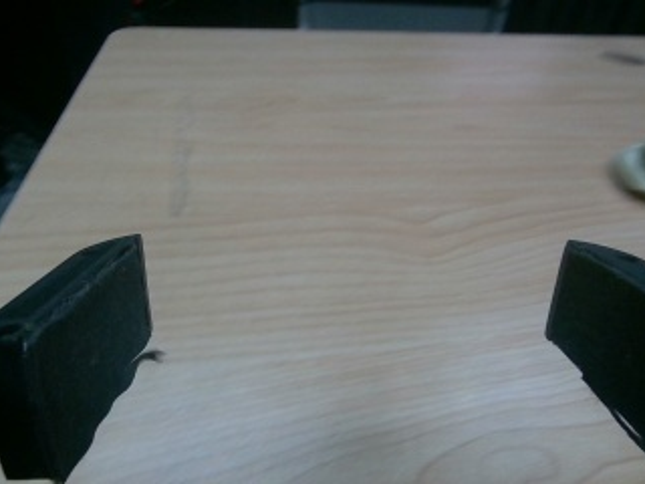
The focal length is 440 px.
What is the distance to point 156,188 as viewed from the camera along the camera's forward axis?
233 mm

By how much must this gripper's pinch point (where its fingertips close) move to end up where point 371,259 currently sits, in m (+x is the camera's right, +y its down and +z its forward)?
(0.017, 0.000, 0.089)

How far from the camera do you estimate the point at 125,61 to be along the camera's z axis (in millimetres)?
381

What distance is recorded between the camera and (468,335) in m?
0.172

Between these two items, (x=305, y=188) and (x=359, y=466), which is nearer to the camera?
(x=359, y=466)

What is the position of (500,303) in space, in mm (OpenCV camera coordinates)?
(75, 26, 187)

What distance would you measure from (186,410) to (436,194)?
6.86 inches

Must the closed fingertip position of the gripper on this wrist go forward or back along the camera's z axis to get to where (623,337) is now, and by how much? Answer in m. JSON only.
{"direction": "back", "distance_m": 0.038}

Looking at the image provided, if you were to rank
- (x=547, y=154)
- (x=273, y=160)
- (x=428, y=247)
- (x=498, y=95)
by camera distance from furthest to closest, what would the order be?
1. (x=498, y=95)
2. (x=547, y=154)
3. (x=273, y=160)
4. (x=428, y=247)

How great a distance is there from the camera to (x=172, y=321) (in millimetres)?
165

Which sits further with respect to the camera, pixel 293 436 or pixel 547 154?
pixel 547 154

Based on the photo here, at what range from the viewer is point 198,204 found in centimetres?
22.4

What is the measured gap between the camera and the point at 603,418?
14.8 centimetres

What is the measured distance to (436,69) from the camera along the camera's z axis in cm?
42.4

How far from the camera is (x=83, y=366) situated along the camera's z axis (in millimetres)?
66

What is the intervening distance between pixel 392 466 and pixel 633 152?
0.816ft

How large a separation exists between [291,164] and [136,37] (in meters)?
0.292

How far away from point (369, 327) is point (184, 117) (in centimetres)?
21.2

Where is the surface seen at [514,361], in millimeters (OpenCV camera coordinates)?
(71, 44, 163)

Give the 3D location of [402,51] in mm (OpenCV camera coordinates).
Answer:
(84, -201, 463)

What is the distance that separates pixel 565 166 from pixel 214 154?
8.79 inches

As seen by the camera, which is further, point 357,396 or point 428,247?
point 428,247

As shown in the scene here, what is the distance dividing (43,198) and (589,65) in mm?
521

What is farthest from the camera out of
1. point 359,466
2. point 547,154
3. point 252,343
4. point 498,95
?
point 498,95

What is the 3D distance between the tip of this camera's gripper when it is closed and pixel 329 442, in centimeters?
5.8

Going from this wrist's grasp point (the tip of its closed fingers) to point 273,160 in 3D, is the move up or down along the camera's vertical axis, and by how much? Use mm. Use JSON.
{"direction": "up", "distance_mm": 57}

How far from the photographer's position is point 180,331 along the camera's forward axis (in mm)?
162
